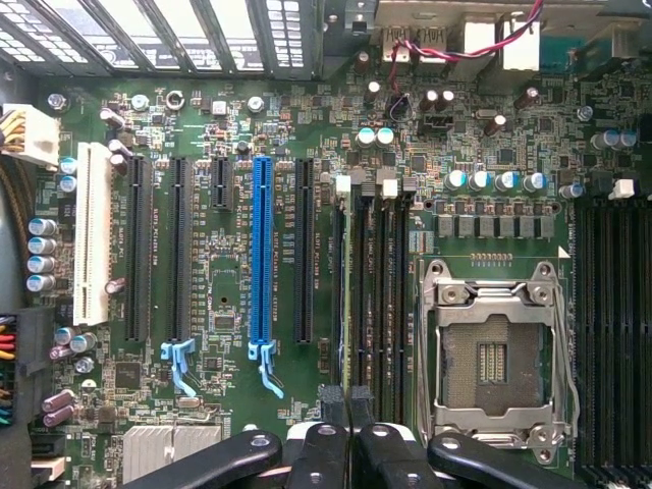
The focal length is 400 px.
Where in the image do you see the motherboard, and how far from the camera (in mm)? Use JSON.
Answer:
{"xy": [225, 295], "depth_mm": 201}

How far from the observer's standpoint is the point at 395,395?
0.199 meters

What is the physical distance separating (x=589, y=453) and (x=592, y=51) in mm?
203

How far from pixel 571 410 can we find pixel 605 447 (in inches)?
1.01

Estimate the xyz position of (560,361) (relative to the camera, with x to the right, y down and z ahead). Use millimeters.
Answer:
(120, 57, 202)

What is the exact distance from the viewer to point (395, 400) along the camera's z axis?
0.199 meters

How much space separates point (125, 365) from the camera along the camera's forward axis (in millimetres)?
198

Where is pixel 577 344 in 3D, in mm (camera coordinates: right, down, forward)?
(129, 49, 204)

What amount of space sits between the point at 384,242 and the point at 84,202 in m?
0.145

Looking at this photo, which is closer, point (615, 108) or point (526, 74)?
point (526, 74)

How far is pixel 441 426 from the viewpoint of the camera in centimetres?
19.7

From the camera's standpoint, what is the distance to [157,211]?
0.201 metres

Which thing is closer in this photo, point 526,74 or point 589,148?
point 526,74

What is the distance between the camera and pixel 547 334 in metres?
0.202

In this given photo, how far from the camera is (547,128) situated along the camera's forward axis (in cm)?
20.8

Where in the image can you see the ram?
[346,276]

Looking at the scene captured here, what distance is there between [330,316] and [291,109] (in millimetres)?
107

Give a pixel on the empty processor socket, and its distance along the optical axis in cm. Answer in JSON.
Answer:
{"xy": [494, 358], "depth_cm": 20.1}

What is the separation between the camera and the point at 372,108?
0.206 m
